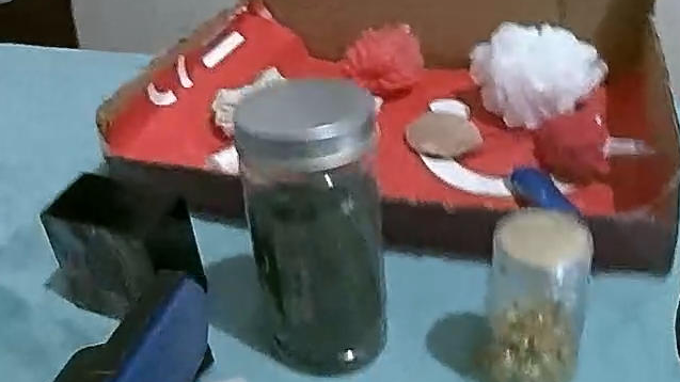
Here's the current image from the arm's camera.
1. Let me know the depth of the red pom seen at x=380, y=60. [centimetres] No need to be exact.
51 centimetres
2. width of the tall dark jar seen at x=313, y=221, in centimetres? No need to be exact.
5 centimetres
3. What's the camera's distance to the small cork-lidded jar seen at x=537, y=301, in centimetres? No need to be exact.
25 centimetres
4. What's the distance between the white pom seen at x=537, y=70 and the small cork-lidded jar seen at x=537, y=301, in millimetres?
253 millimetres
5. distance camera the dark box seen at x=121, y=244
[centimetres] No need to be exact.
28 centimetres
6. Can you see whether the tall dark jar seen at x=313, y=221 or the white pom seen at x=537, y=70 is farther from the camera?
the white pom
